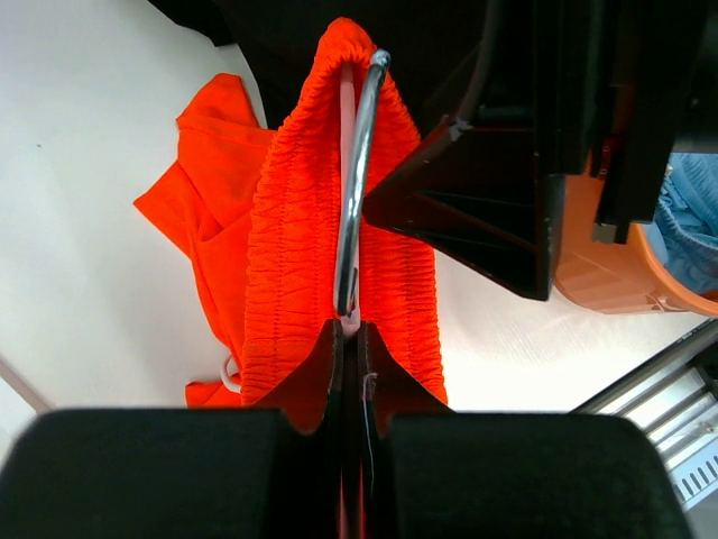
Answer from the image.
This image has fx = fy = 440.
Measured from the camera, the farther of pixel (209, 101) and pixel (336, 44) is pixel (209, 101).
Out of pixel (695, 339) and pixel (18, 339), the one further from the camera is pixel (695, 339).
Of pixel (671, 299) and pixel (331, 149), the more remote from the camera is pixel (671, 299).
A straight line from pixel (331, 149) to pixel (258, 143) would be 11 inches long.
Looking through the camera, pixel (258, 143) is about 18 inches away.
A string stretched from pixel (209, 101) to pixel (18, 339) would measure 12 inches.
